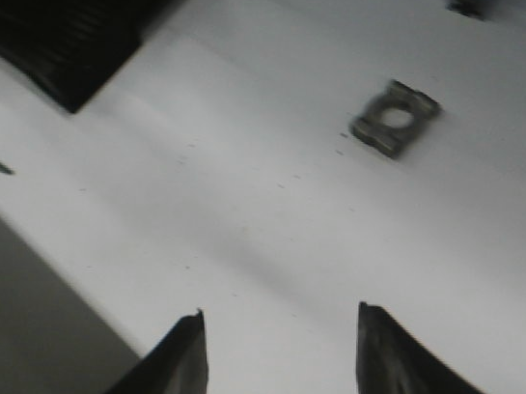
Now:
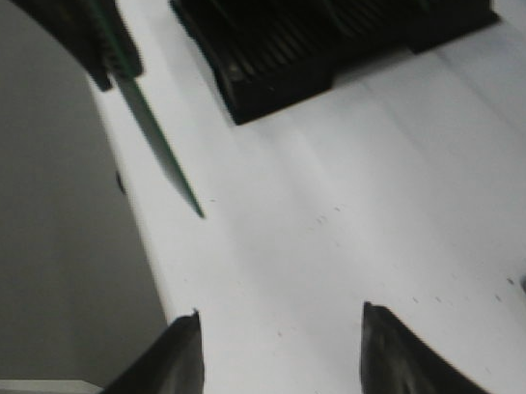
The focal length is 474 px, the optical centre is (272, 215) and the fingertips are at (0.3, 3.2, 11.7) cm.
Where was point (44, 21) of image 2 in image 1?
out of view
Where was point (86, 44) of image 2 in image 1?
out of view
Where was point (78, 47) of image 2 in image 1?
out of view
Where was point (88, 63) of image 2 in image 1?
out of view
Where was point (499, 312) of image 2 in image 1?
[344, 162]
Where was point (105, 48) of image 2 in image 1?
out of view
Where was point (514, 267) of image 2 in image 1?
[343, 122]
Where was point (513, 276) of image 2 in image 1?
[344, 129]
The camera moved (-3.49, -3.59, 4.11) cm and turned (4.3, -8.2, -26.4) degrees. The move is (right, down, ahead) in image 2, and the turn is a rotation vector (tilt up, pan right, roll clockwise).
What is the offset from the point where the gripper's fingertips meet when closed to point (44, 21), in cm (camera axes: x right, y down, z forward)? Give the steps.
Same point in image 1: out of view, so can't triangulate
Depth: about 14.3 cm
Right of the camera = (x - centre x) * depth / focal length = (44 - 272) * 14.3 / 474 = -6.9 cm
Down from the camera = (y - centre y) * depth / focal length = (21 - 215) * 14.3 / 474 = -5.9 cm
Offset = (right, down, depth) - fingertips = (-6.9, -5.9, 14.3) - (0.3, 3.2, 11.7) = (-7.2, -9.1, 2.6) cm
Between the fingers? no
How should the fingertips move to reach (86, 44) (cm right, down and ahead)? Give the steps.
Same point in image 1: out of view, so can't triangulate
Depth: about 14.3 cm
Right of the camera = (x - centre x) * depth / focal length = (86 - 272) * 14.3 / 474 = -5.6 cm
Down from the camera = (y - centre y) * depth / focal length = (44 - 215) * 14.3 / 474 = -5.2 cm
Offset = (right, down, depth) - fingertips = (-5.6, -5.2, 14.3) - (0.3, 3.2, 11.7) = (-5.9, -8.4, 2.6) cm
Between the fingers? no
